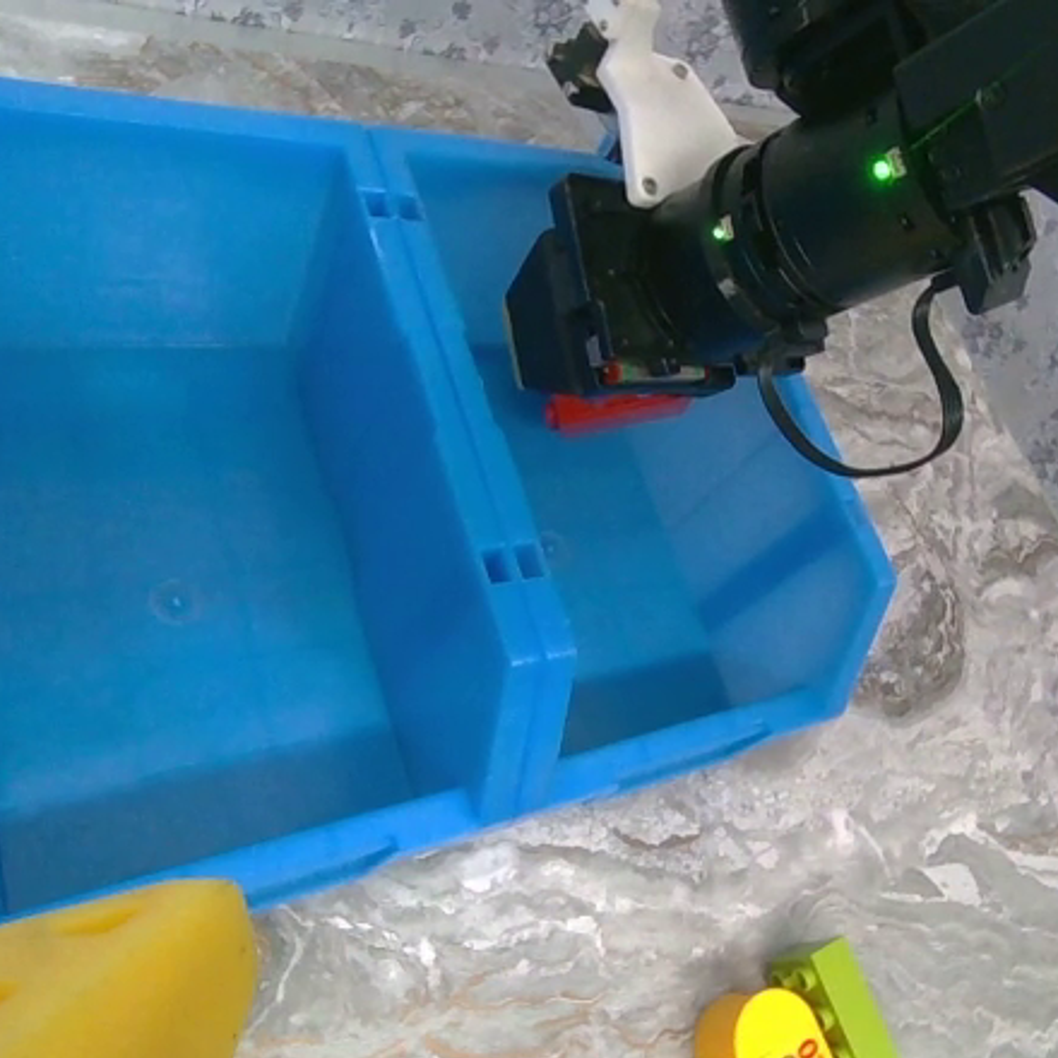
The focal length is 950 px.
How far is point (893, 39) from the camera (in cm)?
23.8
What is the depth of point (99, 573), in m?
0.326
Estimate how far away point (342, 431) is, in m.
0.350
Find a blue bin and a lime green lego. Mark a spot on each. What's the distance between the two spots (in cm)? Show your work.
Blue bin: at (268, 602), depth ≈ 35.0 cm
Lime green lego: at (825, 975), depth ≈ 36.5 cm
Difference in the image plane ≈ 25.5 cm
Depth difference = 36.5 - 35.0 = 1.5 cm
Distance = √(difference in the image plane² + depth difference²) = √(25.5² + 1.5²) = 25.5 cm
